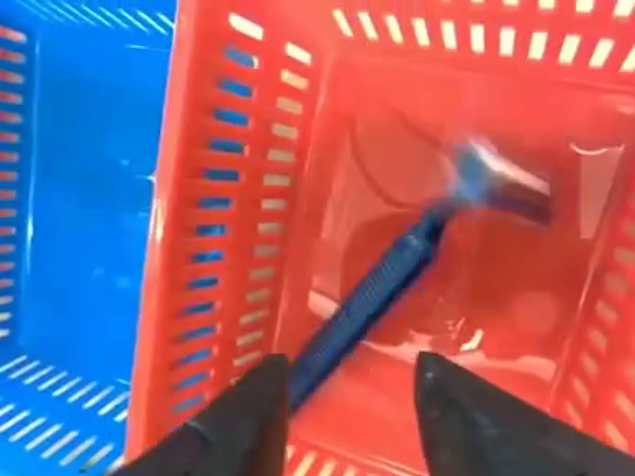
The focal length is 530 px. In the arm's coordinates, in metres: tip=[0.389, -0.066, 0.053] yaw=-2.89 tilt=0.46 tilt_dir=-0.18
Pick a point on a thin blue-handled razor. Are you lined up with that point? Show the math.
Thin blue-handled razor: pixel (423, 247)
Spot straight below the gripper: (424, 325)
Offset right in the picture: about 0.000 m
Offset up in the picture: about 0.024 m
Picture right, in the arm's axes = (cos(yaw), sin(yaw)) = (cos(-2.89), sin(-2.89)) = (-0.969, -0.249)
Picture up, in the arm's axes = (-sin(yaw), cos(yaw)) = (0.249, -0.969)
Move = offset right * picture right + offset up * picture up = 0.000 * (-0.969, -0.249) + 0.024 * (0.249, -0.969) = (0.006, -0.023) m
New position = tip + move = (0.389, -0.066) + (0.006, -0.023) = (0.395, -0.089) m
Length of the move = sqrt(0.006^2 + (-0.023)^2) = 0.024 m
Lined up (within 0.02 m)? 0.024 >= 0.02, so no
